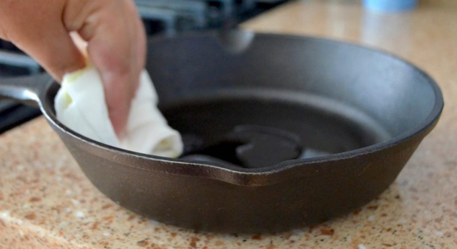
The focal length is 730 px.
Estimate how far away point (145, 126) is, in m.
0.572
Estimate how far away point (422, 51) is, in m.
0.793
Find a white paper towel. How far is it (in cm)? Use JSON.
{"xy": [98, 123], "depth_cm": 52.9}
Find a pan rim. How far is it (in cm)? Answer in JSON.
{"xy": [274, 168], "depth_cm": 41.8}
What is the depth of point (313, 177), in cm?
43.3
